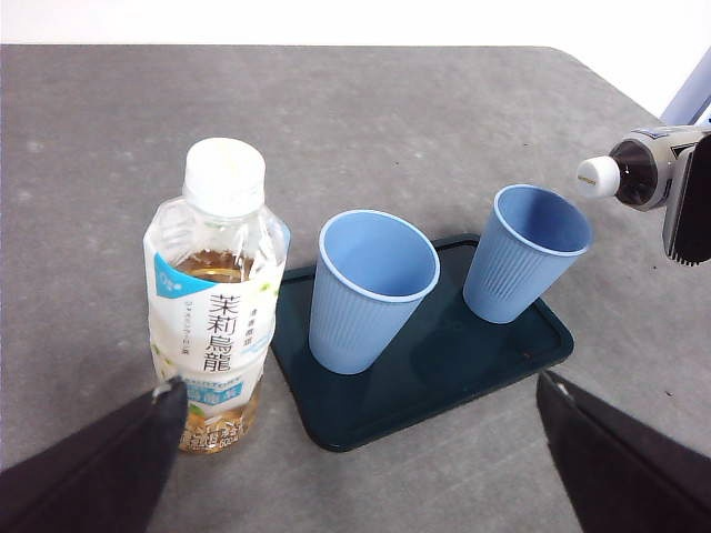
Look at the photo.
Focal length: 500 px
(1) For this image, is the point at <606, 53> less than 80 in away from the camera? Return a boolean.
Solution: true
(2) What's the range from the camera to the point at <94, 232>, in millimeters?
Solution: 432
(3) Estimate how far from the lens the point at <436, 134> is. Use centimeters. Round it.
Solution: 69
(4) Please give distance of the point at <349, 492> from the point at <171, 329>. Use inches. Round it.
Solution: 7
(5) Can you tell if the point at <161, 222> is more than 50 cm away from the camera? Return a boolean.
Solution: false
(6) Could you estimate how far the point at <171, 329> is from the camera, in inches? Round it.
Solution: 9
